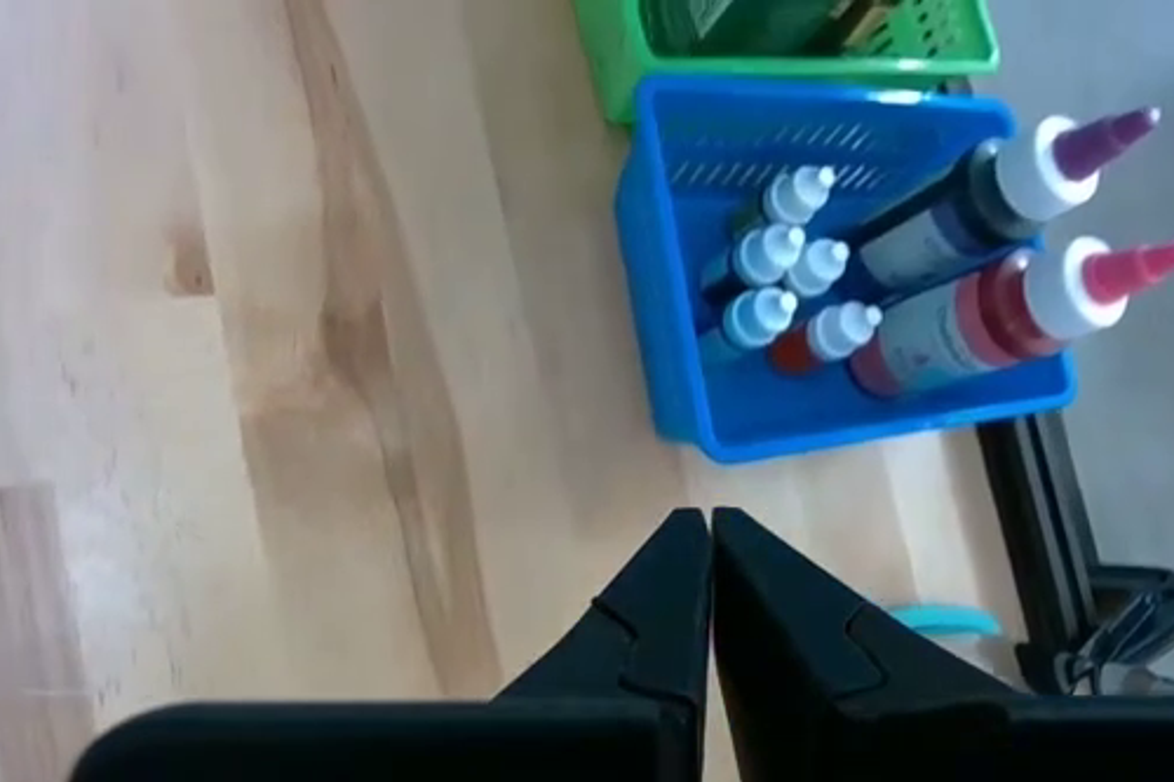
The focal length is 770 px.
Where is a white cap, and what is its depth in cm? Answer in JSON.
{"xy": [839, 329], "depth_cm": 25.0}
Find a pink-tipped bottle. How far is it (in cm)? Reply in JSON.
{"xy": [1001, 318], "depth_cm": 23.3}
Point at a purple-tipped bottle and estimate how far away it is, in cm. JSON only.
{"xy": [1022, 179], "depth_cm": 22.4}
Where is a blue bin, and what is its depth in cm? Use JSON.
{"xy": [726, 127], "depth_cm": 24.6}
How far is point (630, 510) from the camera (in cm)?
25.6
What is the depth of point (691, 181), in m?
0.274
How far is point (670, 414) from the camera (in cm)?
24.3
